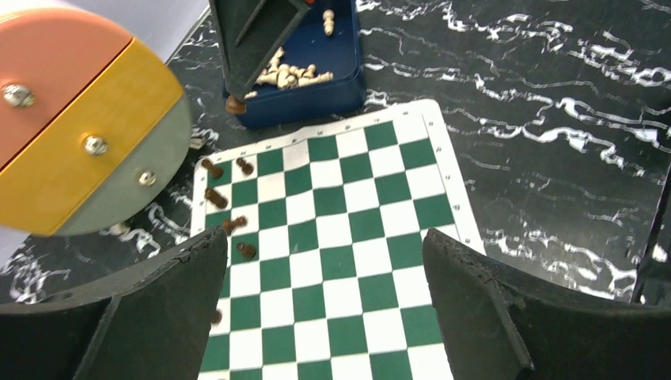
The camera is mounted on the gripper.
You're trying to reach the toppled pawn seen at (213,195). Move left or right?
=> Left.
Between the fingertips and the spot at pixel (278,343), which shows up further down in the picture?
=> The spot at pixel (278,343).
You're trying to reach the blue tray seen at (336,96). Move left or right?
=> Right.
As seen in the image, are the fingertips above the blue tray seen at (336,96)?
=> No.
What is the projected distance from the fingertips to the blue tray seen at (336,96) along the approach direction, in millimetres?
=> 286 mm.
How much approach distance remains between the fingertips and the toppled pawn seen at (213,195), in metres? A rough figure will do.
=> 0.18 m.
